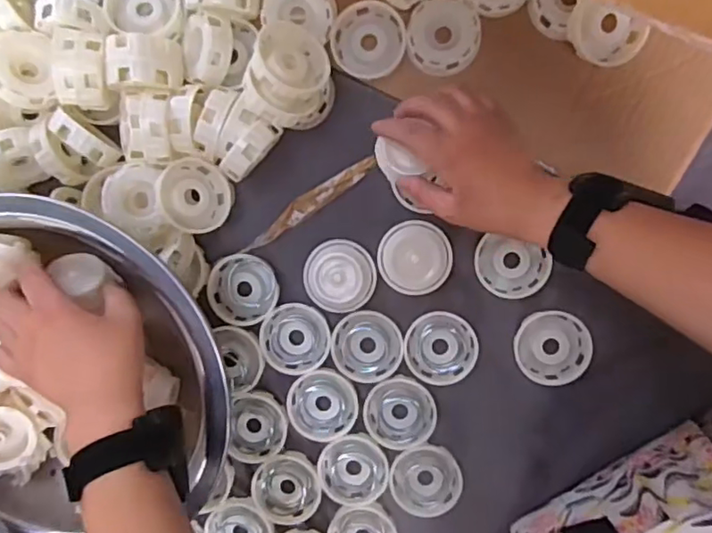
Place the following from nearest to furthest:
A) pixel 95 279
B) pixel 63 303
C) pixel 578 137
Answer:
pixel 63 303 → pixel 95 279 → pixel 578 137

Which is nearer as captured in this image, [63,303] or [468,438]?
[63,303]

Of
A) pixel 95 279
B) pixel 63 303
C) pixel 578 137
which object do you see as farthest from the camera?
pixel 578 137

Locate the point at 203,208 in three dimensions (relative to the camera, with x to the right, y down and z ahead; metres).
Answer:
(-0.129, -0.050, 0.490)

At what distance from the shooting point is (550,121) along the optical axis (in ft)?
1.58

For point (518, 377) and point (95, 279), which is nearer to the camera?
point (95, 279)

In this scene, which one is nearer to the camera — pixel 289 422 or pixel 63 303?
pixel 63 303

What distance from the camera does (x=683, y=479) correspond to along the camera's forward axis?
38.5cm

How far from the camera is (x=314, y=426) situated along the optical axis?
51.2 centimetres

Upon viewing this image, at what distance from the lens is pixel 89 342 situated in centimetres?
36.5

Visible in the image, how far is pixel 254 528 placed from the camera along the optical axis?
0.52m

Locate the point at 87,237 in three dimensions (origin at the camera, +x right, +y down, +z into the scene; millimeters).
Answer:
(-196, -21, 421)

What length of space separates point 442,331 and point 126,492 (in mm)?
275

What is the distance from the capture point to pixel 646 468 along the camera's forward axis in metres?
0.42

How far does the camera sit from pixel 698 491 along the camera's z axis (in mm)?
367

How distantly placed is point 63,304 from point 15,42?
0.814 feet

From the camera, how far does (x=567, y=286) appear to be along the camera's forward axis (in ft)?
1.61

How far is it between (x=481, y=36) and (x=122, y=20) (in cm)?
30.0

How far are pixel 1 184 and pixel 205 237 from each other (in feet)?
0.59

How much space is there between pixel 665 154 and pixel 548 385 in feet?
0.69

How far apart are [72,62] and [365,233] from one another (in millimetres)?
269

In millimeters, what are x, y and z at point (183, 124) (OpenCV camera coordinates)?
(-138, -114, 461)

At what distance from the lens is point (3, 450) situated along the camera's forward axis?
45.3 cm
